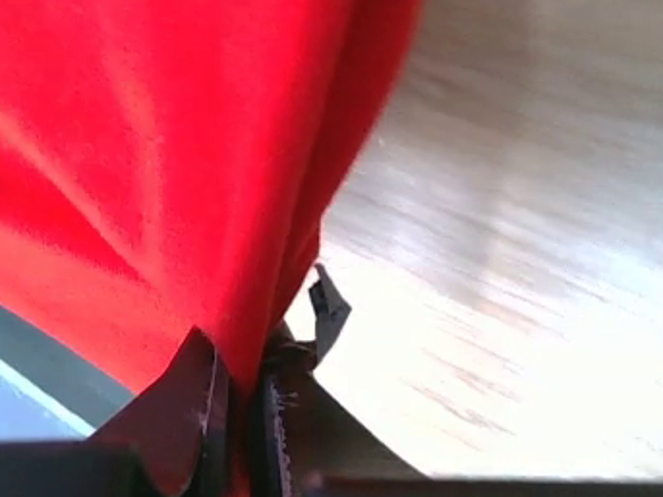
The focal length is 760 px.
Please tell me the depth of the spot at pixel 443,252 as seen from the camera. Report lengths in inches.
The depth is 7.5 inches.
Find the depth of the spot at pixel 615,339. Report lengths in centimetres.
Maybe 17.7 centimetres.
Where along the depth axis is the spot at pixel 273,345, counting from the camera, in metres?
0.123 metres or so.
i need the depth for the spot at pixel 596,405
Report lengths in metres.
0.194 metres or so.
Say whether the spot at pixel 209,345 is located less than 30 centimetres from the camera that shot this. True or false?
true
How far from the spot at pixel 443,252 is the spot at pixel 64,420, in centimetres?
The distance is about 32.6 centimetres.
